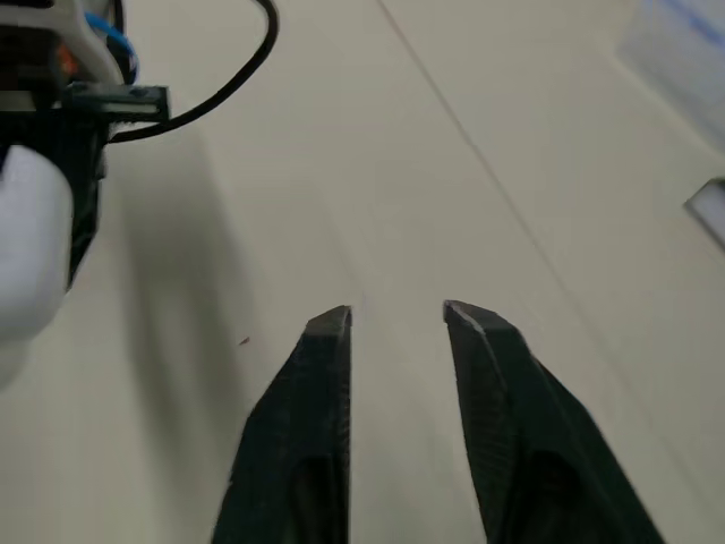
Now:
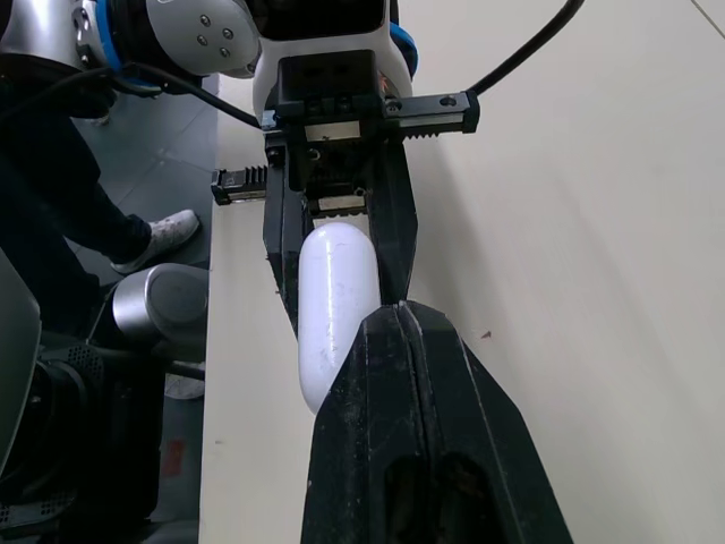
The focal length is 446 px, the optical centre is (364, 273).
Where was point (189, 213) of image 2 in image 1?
out of view
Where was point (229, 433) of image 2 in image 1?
out of view
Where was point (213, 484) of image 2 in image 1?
out of view
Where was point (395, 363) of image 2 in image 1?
on the gripper
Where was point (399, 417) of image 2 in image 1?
on the gripper
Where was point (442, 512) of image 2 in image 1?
on the gripper
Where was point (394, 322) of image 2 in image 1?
on the gripper
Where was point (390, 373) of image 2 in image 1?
on the gripper
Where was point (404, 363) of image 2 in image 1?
on the gripper
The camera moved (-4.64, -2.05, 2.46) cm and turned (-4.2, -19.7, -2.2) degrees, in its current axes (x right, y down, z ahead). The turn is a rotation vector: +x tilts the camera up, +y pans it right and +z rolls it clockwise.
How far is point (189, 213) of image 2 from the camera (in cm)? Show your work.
In image 1: out of view, so can't triangulate
Depth ~ 112.6 cm
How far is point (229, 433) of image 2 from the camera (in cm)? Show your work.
In image 1: out of view, so can't triangulate
Depth ~ 23.6 cm
